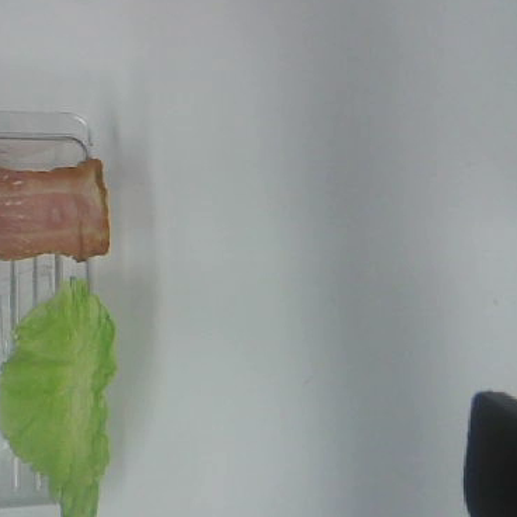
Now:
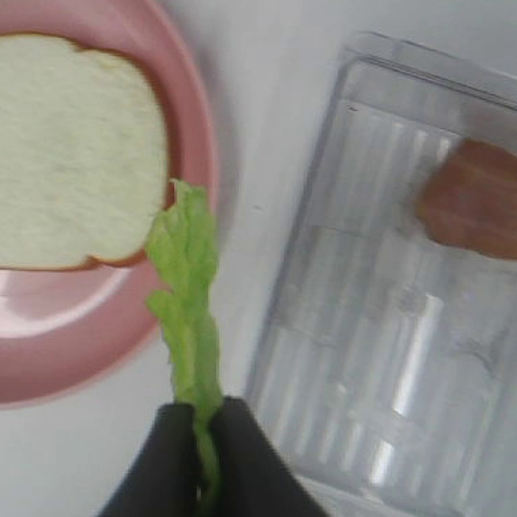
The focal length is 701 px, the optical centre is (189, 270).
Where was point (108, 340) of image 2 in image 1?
out of view
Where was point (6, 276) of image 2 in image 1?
out of view
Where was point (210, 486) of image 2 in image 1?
on the gripper
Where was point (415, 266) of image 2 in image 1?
out of view
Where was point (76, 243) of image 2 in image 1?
out of view
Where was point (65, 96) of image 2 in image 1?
out of view
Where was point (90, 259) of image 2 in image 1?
out of view
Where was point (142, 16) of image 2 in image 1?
out of view
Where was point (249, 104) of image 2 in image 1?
out of view
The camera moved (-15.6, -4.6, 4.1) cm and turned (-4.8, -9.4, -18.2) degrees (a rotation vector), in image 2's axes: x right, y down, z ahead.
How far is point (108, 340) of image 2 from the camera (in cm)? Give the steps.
In image 1: out of view, so can't triangulate
Estimated depth ≈ 31.6 cm
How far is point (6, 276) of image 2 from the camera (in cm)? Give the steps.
In image 1: out of view, so can't triangulate
Estimated depth ≈ 32.6 cm
